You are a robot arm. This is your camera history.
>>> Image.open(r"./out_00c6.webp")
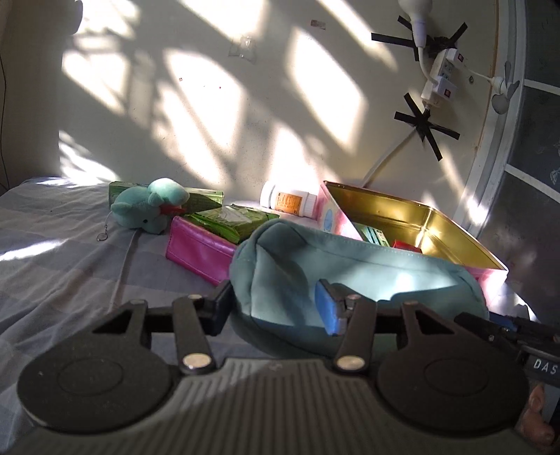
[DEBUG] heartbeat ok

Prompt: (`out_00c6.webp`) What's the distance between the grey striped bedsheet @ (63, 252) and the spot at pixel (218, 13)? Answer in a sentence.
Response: From the grey striped bedsheet @ (63, 252) to the spot at pixel (218, 13) it is 46.8 centimeters.

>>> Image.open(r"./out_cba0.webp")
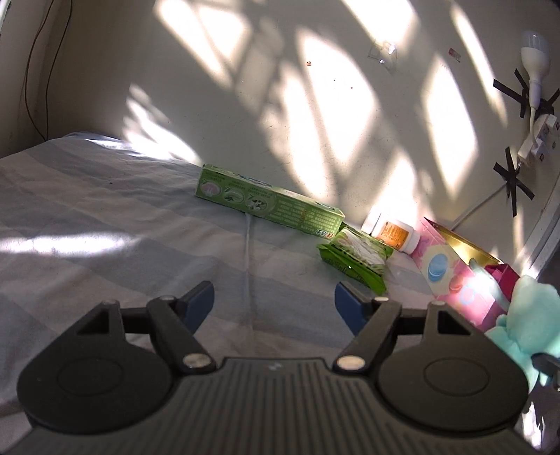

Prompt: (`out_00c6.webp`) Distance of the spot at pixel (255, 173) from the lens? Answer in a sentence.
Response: The distance from the camera to the spot at pixel (255, 173) is 52.4 centimeters.

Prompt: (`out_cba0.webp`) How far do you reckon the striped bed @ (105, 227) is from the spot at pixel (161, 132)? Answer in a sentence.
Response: Measured in 3D, the distance from the striped bed @ (105, 227) to the spot at pixel (161, 132) is 25.5 centimeters.

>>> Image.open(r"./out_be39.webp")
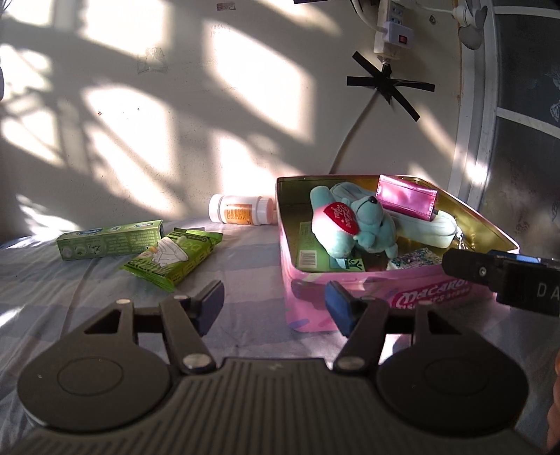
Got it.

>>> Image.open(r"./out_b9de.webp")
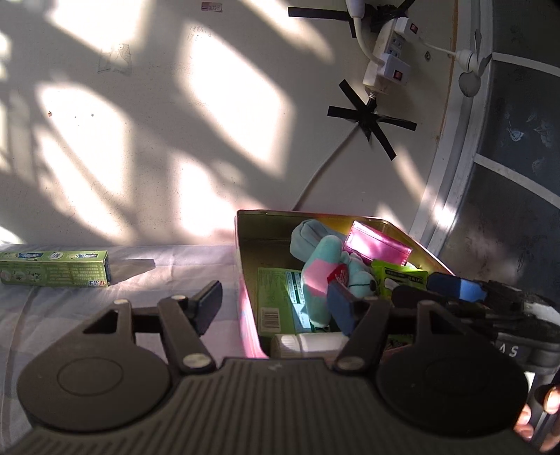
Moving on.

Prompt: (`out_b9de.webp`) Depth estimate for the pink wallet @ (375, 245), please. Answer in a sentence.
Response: The camera's distance to the pink wallet @ (375, 245) comes out to 36.2 centimeters.

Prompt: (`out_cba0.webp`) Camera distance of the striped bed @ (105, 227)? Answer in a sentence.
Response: The camera's distance to the striped bed @ (105, 227) comes out to 20.4 centimeters.

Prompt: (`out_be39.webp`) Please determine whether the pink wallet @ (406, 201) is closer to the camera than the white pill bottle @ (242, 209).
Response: Yes.

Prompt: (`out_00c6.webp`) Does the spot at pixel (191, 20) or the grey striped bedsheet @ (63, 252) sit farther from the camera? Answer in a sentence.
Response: Of the pair the spot at pixel (191, 20) and the grey striped bedsheet @ (63, 252), the one farther out is the spot at pixel (191, 20).

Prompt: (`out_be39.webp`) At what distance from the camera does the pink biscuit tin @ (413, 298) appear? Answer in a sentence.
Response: Seen from the camera, the pink biscuit tin @ (413, 298) lies at a depth of 22.2 centimeters.

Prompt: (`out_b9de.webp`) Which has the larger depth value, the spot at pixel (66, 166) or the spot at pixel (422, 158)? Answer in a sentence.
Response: Of the two, the spot at pixel (66, 166) and the spot at pixel (422, 158), the farther is the spot at pixel (422, 158).

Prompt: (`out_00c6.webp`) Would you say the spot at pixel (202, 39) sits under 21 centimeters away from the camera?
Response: No.

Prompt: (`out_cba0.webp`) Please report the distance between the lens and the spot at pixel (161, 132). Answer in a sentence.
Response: Seen from the camera, the spot at pixel (161, 132) lies at a depth of 39.8 centimeters.

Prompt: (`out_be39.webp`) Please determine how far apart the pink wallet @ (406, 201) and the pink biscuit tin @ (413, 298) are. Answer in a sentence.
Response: The direct distance between the pink wallet @ (406, 201) and the pink biscuit tin @ (413, 298) works out to 19.2 centimeters.

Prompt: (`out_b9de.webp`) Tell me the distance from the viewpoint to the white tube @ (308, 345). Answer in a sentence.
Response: The camera sees the white tube @ (308, 345) at a depth of 20.3 centimeters.

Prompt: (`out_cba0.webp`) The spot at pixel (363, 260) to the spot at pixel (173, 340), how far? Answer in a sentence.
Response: The estimated distance from the spot at pixel (173, 340) to the spot at pixel (363, 260) is 25.3 centimeters.

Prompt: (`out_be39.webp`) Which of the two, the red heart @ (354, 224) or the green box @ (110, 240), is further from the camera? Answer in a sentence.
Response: Out of the red heart @ (354, 224) and the green box @ (110, 240), the one further from the camera is the green box.

